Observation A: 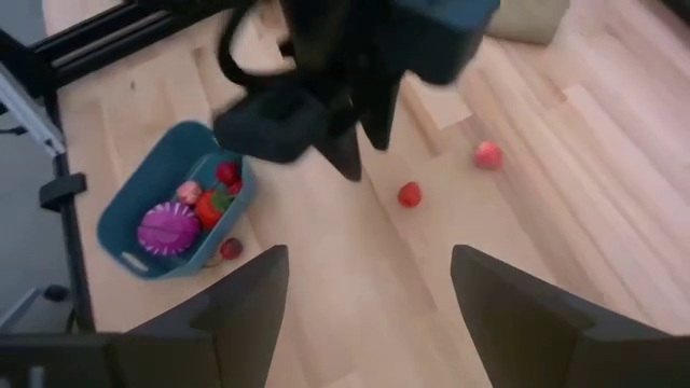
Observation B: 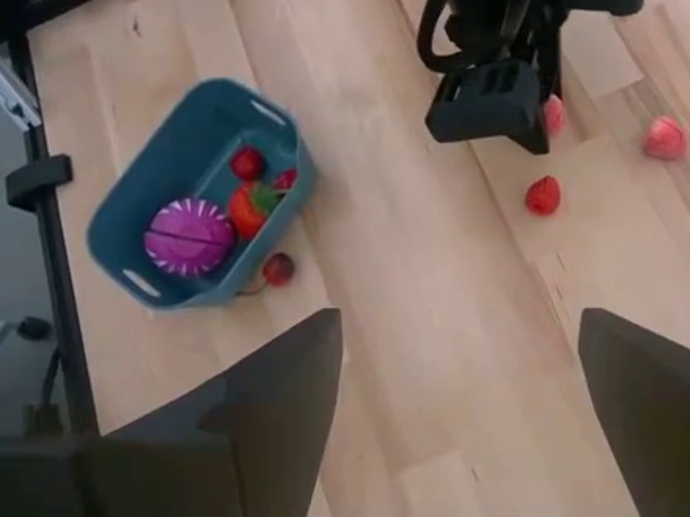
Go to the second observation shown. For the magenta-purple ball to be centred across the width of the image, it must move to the right.
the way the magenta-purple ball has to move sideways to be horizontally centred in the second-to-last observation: right.
